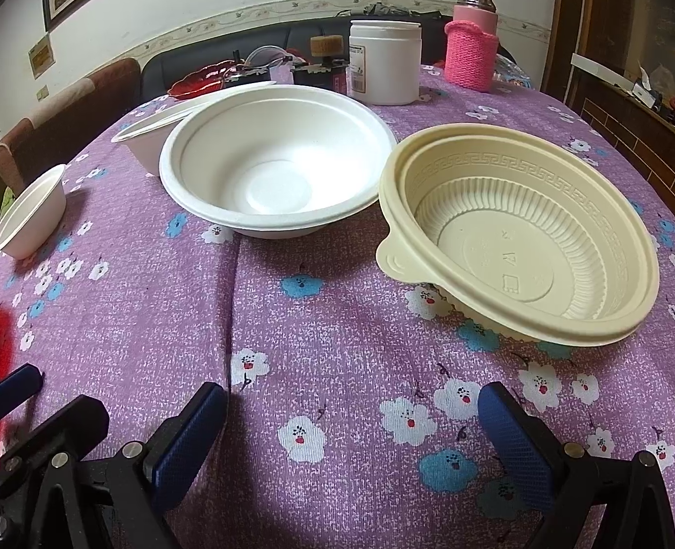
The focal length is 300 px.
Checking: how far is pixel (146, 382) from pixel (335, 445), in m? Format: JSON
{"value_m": 0.092}
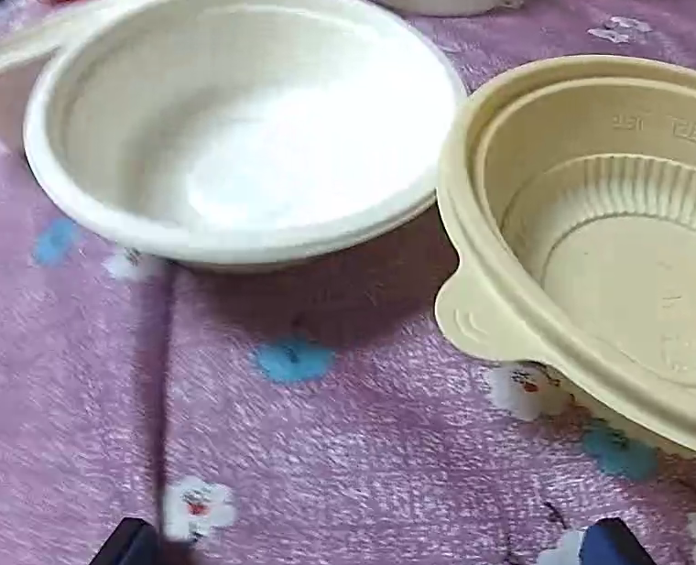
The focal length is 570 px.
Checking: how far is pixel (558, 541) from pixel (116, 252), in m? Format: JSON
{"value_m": 0.160}
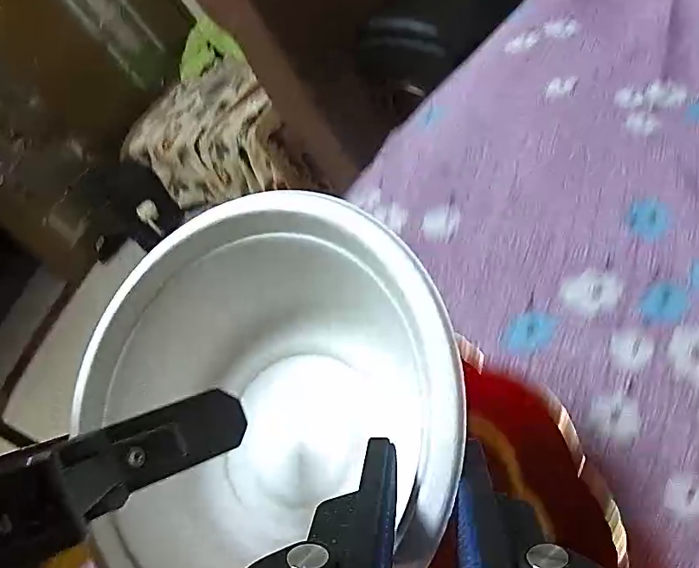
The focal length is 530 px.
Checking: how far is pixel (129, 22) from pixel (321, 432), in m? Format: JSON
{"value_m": 3.266}
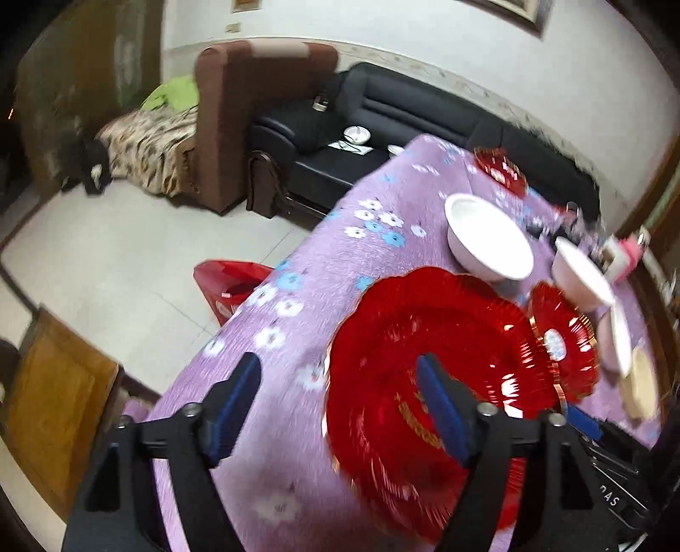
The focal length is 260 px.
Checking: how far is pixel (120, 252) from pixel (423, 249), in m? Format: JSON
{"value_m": 1.502}
